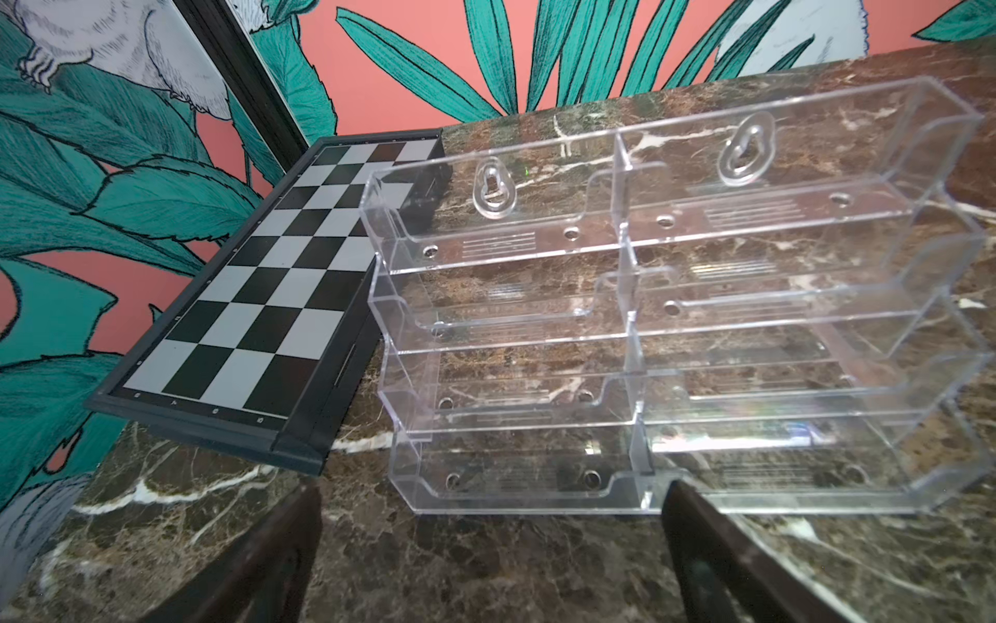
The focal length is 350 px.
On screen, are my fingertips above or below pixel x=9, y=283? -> below
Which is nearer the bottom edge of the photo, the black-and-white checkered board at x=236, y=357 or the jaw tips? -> the jaw tips
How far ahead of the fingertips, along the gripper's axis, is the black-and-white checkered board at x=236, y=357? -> 8.8 cm
